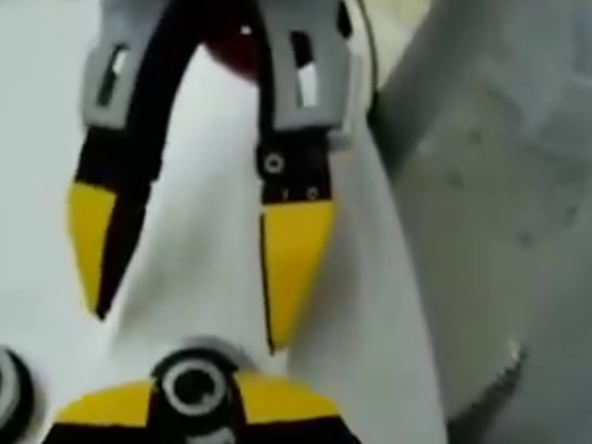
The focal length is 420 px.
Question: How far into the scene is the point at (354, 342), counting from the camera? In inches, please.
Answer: I'd say 6.4 in.

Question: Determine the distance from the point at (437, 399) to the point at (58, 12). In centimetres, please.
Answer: They're about 54.3 cm apart.

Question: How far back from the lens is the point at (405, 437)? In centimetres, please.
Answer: Roughly 13.6 cm from the viewpoint.

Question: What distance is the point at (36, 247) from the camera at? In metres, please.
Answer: Looks like 0.171 m.

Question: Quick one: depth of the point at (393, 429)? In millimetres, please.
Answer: Looks like 138 mm.

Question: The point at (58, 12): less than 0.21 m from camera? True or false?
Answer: False.

